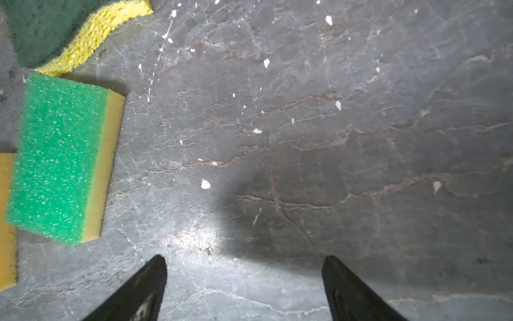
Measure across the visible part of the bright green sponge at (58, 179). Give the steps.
Physical span ~ 11.3 cm
Opposite edges: (48, 236), (77, 82)
Apparent span = sqrt((77 - 48)**2 + (236 - 82)**2) = 157 px
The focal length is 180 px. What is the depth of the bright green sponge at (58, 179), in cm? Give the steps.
Distance from the camera = focal length * physical span / apparent span = 180 * 11.3 / 157 = 13.0 cm
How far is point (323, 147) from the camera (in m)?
0.128
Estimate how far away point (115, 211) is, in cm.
15.3
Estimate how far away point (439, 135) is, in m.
0.117
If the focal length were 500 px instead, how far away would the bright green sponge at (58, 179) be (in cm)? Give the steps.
Distance from the camera = focal length * physical span / apparent span = 500 * 11.3 / 157 = 36.0 cm
